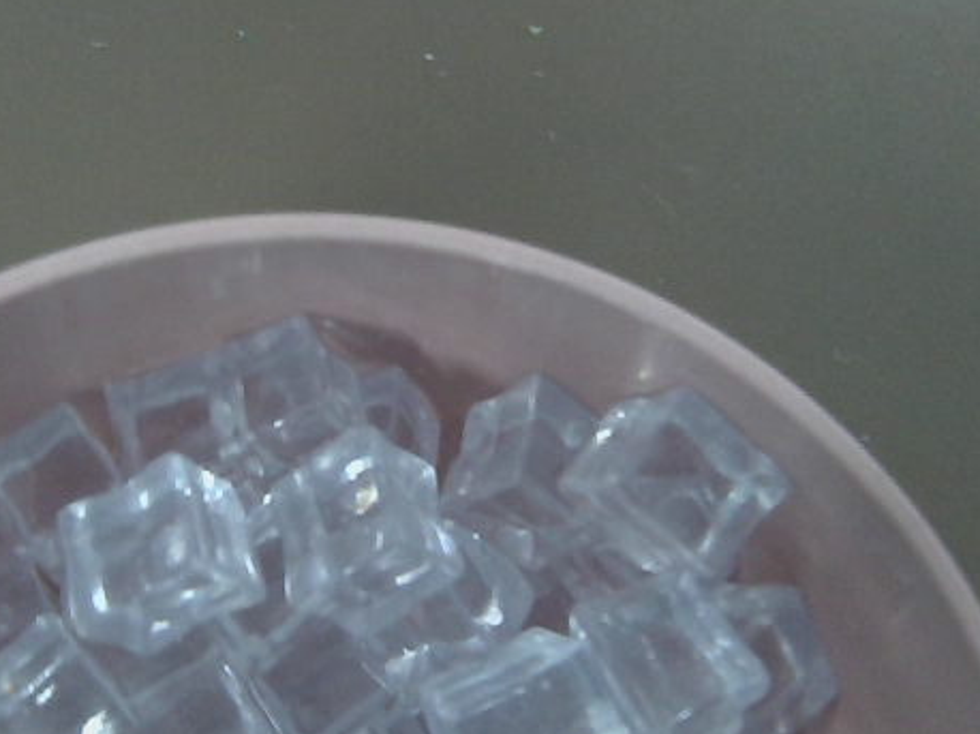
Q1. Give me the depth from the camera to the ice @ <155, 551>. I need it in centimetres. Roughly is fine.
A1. Approximately 17 cm

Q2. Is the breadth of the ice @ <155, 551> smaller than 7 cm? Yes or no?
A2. Yes

